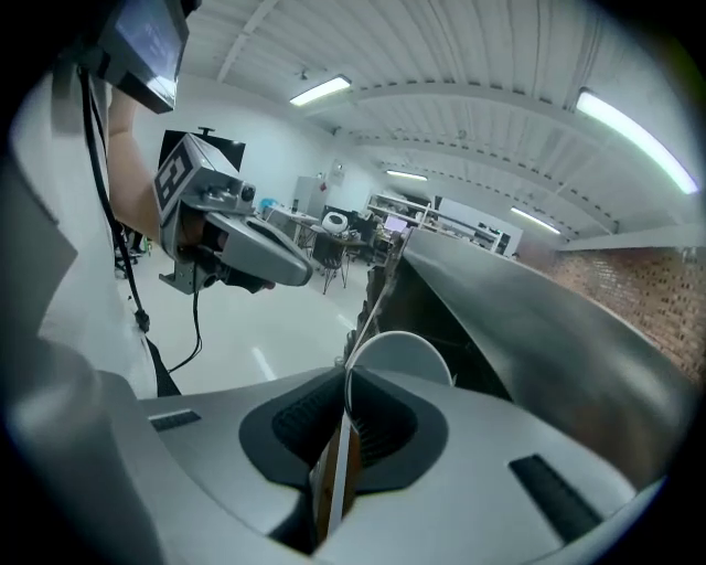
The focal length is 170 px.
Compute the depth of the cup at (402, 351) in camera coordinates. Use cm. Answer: around 12 centimetres
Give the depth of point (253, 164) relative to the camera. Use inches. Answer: around 89 inches
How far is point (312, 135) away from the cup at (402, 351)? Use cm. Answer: around 396 centimetres
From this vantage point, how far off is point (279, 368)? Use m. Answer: around 1.02 metres
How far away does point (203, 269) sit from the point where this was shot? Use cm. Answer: around 14 centimetres
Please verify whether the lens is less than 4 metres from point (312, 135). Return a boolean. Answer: true
